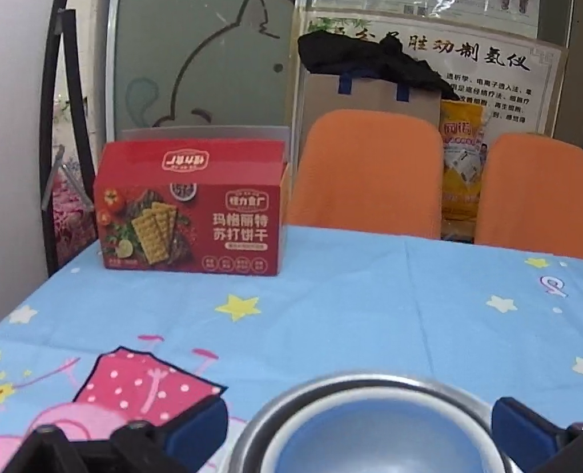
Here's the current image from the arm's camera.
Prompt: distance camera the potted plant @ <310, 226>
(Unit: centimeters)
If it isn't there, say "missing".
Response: missing

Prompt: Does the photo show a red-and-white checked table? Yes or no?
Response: No

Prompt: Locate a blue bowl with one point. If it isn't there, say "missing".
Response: <378, 466>

